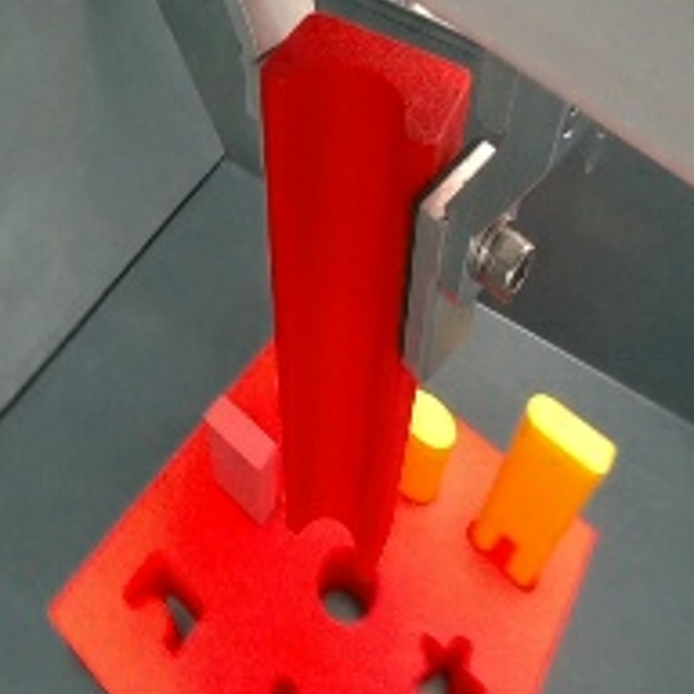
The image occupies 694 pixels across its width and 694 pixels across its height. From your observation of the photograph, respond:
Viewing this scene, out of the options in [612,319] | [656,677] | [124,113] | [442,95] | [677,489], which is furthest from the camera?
[124,113]

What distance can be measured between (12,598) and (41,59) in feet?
1.031

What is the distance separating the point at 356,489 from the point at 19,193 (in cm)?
35.7

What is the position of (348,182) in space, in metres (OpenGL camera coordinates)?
(0.000, 0.030, -0.140)

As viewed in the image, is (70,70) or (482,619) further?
(70,70)

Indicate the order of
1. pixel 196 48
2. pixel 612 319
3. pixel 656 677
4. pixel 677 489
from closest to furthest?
pixel 656 677 < pixel 677 489 < pixel 612 319 < pixel 196 48

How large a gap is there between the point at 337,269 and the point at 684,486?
0.393 metres

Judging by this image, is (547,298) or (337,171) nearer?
(337,171)

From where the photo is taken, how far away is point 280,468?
13.44 inches

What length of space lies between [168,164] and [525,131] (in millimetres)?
466

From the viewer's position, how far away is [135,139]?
0.500 meters

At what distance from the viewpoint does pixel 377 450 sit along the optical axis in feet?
0.651

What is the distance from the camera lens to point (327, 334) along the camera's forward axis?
0.564 ft

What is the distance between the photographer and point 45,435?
40.2 centimetres

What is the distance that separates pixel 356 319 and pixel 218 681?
0.647ft

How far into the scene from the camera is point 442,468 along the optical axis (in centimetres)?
32.9

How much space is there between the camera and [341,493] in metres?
0.220

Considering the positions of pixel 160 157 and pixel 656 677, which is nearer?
pixel 656 677

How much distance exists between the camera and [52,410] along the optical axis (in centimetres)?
41.3

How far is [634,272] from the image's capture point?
437 mm

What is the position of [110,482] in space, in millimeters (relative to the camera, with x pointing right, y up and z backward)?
(-167, -72, -389)

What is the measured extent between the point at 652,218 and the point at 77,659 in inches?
17.75

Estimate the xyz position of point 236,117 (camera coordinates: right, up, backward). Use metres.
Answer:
(-0.105, 0.163, -0.539)
